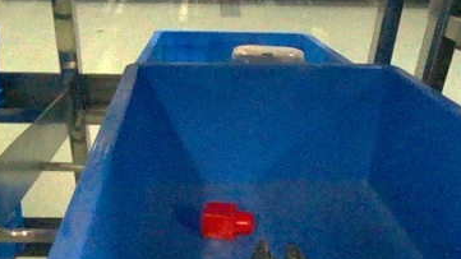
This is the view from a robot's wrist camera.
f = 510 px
[request] Would a 9 cm slot accommodate the red block widthwise? (Y/N)
[reply] Y
[request] How long is the red block in actual size?
[reply] 6.2 cm
